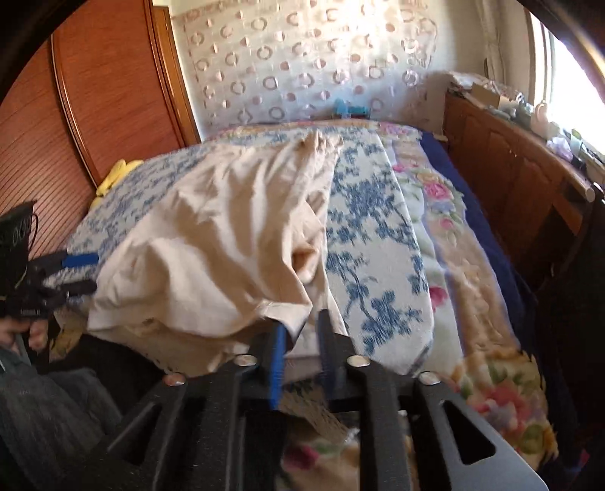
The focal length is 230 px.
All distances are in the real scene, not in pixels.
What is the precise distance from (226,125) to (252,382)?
2494mm

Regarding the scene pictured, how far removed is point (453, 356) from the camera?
14.67 inches

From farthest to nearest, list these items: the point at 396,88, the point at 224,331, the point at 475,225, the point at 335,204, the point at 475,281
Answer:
the point at 396,88 → the point at 475,225 → the point at 475,281 → the point at 335,204 → the point at 224,331

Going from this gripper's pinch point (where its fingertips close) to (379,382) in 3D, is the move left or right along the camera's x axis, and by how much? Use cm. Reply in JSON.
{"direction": "right", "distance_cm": 2.4}

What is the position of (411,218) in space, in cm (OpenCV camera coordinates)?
(32.7, -11.8, 64.0)

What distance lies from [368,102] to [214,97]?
4.762 ft

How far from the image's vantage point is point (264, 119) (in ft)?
6.33

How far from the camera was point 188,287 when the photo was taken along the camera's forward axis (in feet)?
0.58

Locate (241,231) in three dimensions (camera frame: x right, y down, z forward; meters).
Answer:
(-0.056, -0.025, 0.210)

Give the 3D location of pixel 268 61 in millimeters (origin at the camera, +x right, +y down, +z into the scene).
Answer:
(-293, -1708, 1479)

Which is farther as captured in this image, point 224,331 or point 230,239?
point 230,239

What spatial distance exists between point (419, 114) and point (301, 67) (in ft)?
3.62

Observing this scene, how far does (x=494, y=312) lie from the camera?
0.41 meters

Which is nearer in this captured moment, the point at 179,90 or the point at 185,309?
the point at 185,309

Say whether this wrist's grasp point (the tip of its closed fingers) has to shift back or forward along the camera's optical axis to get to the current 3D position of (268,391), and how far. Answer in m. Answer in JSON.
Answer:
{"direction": "back", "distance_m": 0.063}

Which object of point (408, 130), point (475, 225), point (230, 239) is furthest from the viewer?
point (408, 130)

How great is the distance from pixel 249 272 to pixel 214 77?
2.37 m

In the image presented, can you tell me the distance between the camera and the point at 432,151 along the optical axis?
98.5cm

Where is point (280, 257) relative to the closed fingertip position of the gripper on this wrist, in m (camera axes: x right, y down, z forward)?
(-0.018, -0.037, 0.050)

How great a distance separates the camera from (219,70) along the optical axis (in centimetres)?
154.8

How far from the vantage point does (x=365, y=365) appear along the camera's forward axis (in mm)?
75

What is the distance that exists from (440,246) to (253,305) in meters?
0.57

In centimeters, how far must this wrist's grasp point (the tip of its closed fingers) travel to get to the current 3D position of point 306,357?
4.6

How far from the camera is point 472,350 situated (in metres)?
0.37

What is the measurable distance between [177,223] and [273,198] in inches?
5.03

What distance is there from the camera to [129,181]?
0.47 meters
